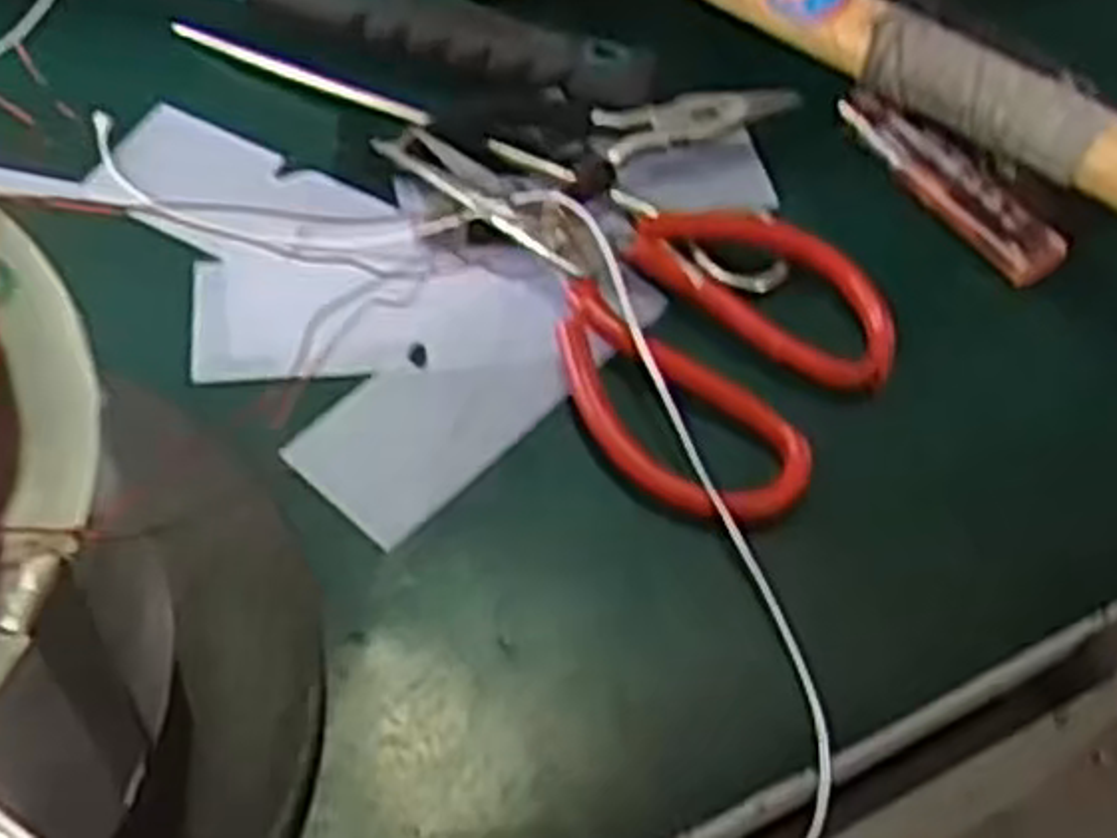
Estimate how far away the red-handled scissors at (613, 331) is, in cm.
41.4
